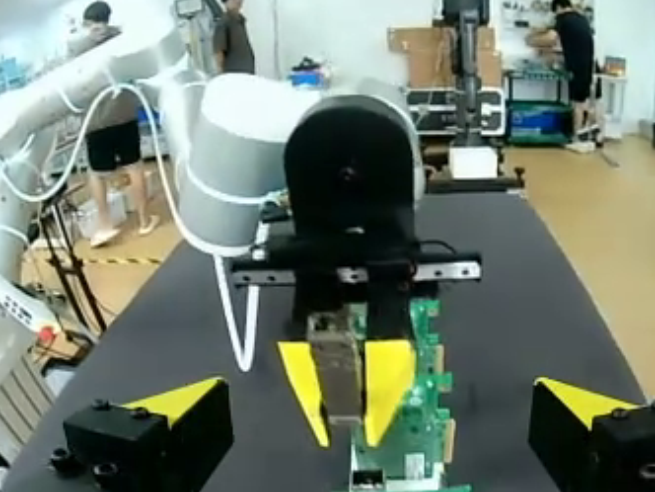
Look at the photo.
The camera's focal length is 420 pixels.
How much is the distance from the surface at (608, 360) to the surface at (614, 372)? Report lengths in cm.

2.0

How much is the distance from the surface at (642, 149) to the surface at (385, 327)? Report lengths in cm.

438.2

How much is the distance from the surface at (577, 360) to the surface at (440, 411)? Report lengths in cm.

24.8

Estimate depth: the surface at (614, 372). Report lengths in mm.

355

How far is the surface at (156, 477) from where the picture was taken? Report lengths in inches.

2.9

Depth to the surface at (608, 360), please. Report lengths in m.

0.372

